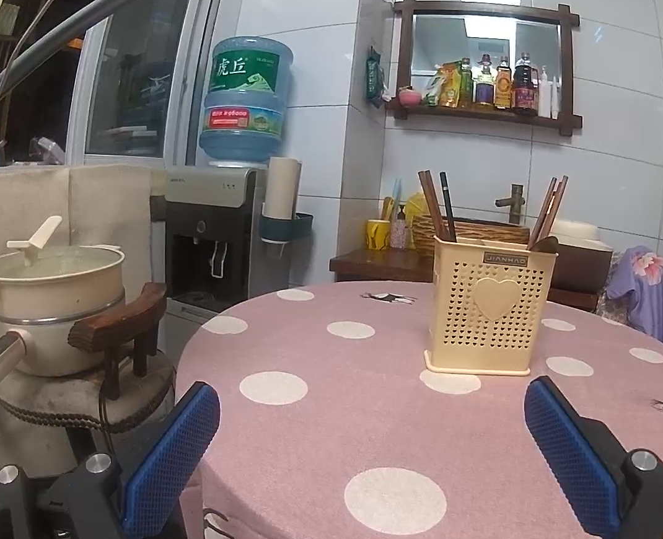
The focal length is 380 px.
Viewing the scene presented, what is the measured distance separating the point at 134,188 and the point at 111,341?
0.702 meters

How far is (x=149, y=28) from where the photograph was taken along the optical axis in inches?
37.47

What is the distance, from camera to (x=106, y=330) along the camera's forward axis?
44.7cm

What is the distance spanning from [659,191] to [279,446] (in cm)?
160.5

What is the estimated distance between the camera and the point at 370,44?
46.61 inches

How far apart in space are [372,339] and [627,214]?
128.9cm

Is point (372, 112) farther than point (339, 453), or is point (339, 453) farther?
point (372, 112)

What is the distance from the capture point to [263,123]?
41.00 inches

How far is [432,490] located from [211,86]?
1147mm

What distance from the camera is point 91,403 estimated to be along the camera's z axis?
467mm

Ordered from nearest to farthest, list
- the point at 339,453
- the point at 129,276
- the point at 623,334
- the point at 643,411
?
1. the point at 339,453
2. the point at 643,411
3. the point at 623,334
4. the point at 129,276

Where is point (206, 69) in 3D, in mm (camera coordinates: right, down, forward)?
(-457, -699, 1155)

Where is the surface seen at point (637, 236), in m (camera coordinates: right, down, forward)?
(1.191, -0.137, 1.133)

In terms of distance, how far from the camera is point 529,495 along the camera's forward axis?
21.5 cm

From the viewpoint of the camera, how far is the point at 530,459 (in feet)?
0.839

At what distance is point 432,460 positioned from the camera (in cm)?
26.8

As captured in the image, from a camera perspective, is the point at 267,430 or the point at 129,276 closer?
the point at 267,430

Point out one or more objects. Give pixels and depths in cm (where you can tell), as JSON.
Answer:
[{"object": "cream perforated utensil holder", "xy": [486, 308], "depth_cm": 40.2}, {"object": "water dispenser", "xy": [223, 230]}, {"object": "pink dotted cloth", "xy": [372, 435], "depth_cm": 30.2}, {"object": "cream pot", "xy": [52, 286], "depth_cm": 44.3}]
